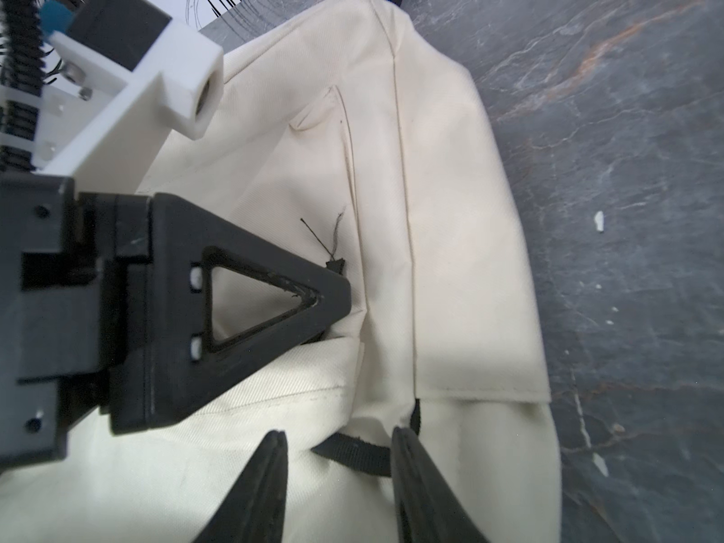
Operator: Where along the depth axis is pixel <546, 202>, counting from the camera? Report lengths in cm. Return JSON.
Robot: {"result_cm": 15.3}
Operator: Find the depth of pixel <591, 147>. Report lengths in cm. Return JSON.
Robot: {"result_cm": 15.3}
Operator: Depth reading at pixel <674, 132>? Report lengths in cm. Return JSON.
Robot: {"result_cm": 14.0}
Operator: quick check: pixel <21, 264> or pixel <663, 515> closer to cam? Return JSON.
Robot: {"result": "pixel <21, 264>"}
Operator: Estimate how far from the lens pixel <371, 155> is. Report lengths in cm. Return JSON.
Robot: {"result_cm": 16.5}
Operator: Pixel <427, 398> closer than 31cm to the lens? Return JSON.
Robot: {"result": true}
